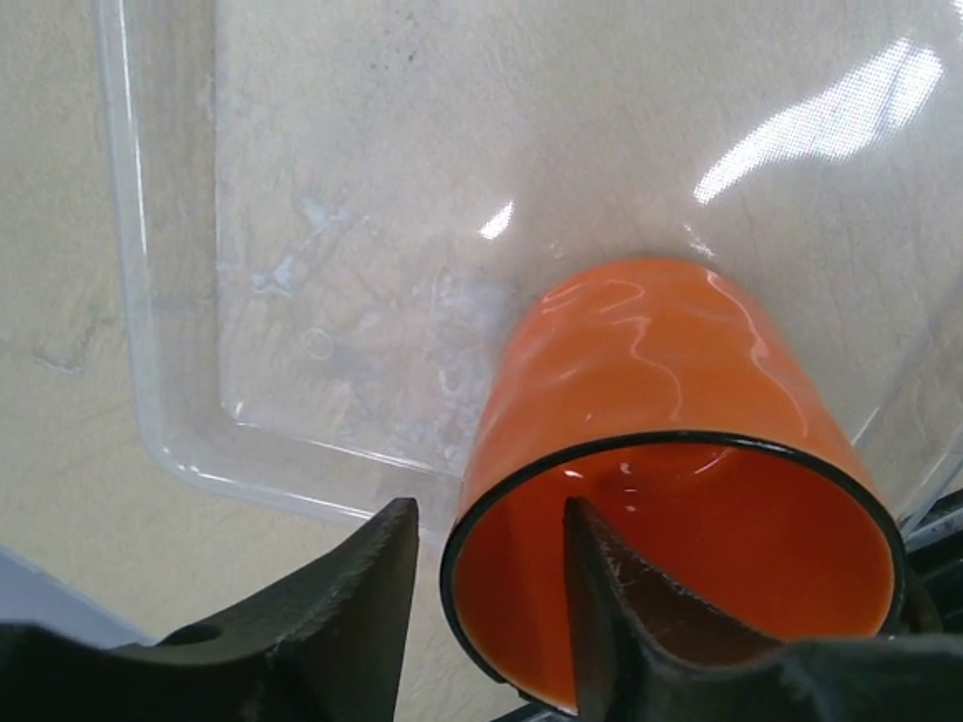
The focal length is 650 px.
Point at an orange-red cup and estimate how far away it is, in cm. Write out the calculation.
Pixel: (653, 397)
Edges: (460, 518), (836, 425)
Size in pixels = sqrt((836 - 460)^2 + (518 - 425)^2) = 387 px
True size ≈ 6.9 cm
Depth = focal length * true size / size in pixels = 650 * 6.9 / 387 = 11.6 cm
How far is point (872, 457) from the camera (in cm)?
20.7
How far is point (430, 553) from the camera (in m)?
0.248
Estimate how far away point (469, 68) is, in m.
0.158
